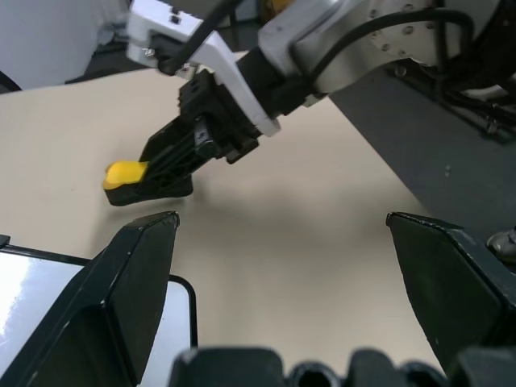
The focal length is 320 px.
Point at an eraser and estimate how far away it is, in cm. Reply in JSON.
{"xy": [126, 173], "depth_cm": 24.4}
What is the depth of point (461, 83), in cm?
22.0
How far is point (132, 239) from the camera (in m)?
0.07
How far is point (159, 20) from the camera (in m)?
0.18
